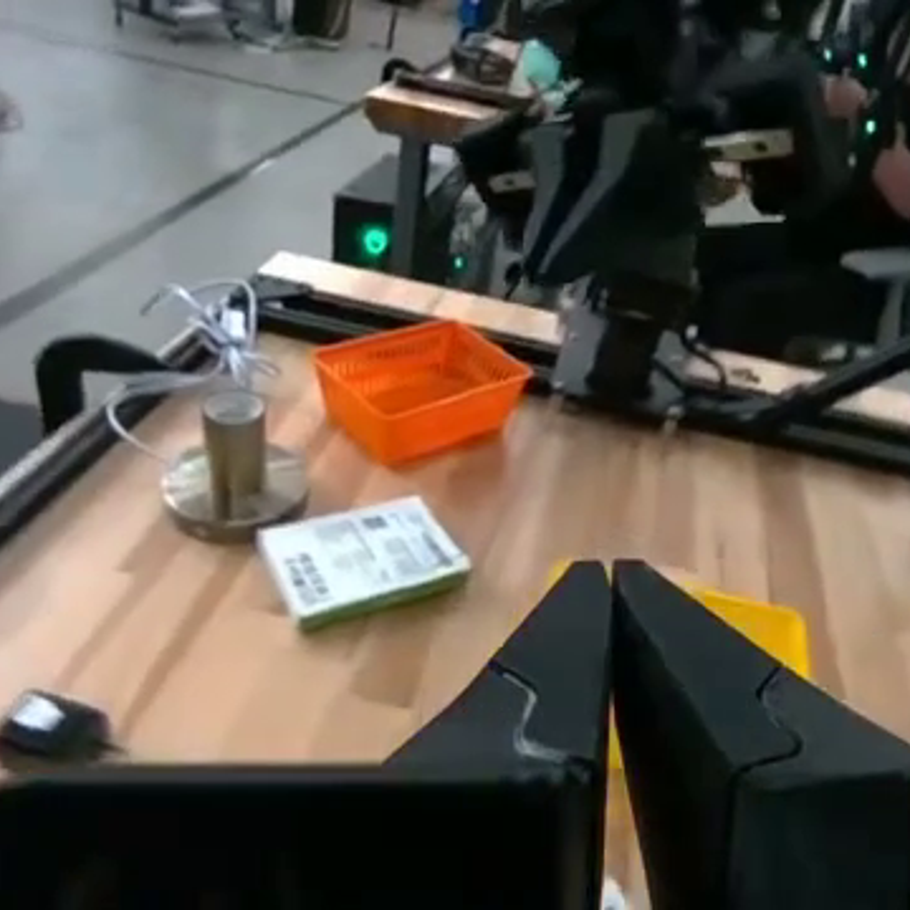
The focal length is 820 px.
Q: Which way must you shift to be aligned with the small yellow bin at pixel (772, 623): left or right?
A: right
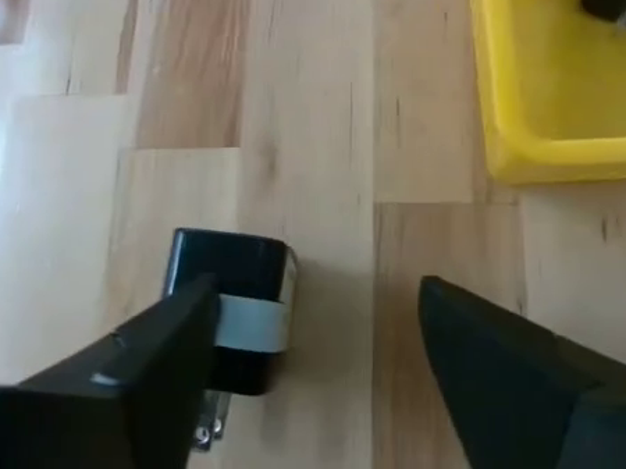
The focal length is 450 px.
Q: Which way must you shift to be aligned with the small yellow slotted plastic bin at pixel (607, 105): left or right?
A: right
